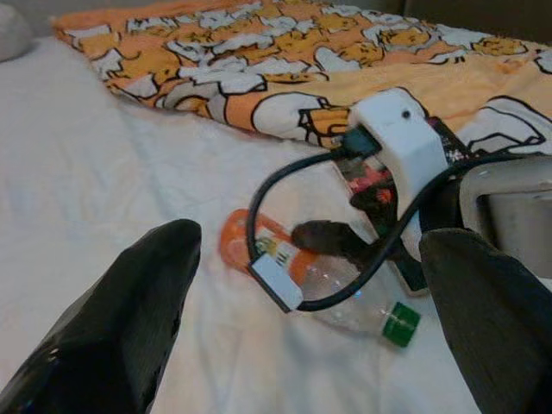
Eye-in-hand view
distance from the surface at column 324, row 27 to the bottle at column 336, row 281 (centimeters)?
78
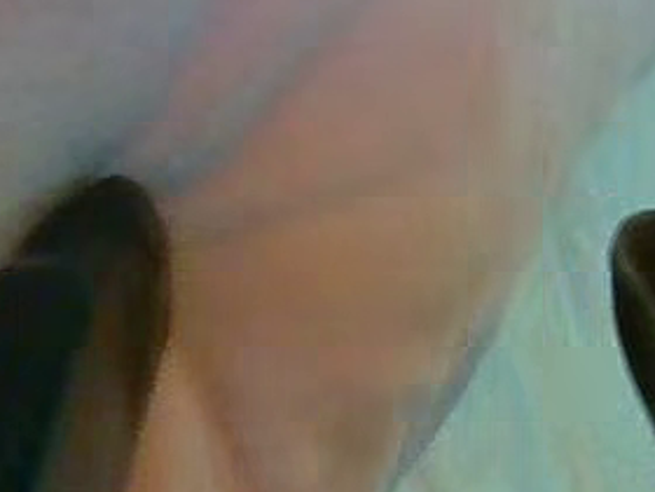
distance from the surface at column 118, row 486 to the surface at column 24, row 167 (centimeters)?
3
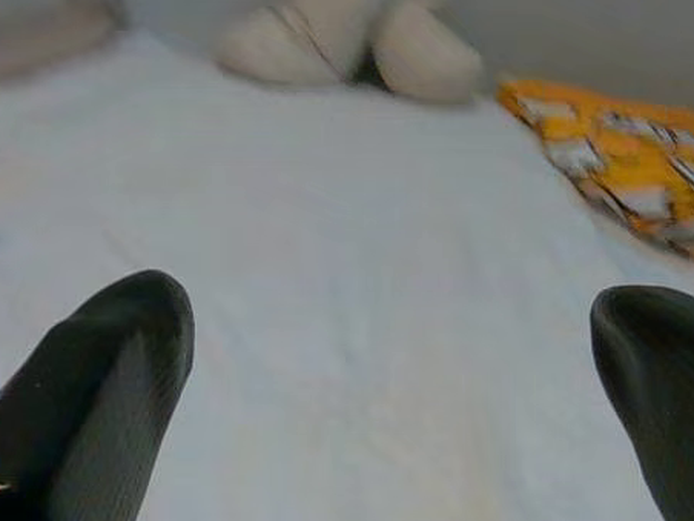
distance from the surface at column 330, row 240 to the cream plush toy at column 347, row 16 (centimeters)?
60
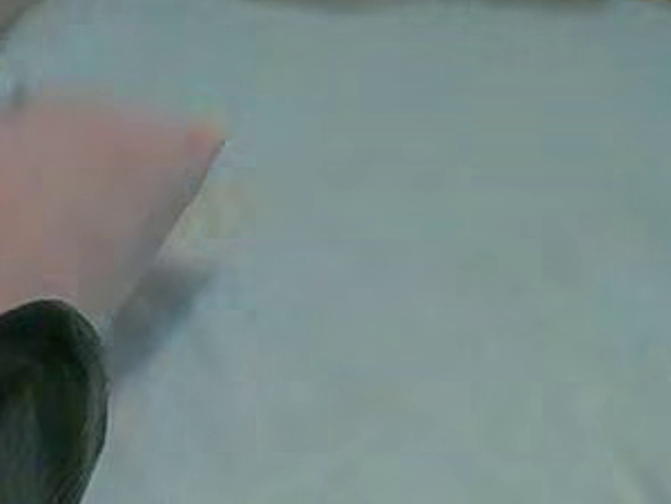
distance from the surface at column 81, row 364 to the surface at column 264, row 320 (centimeters)?
33
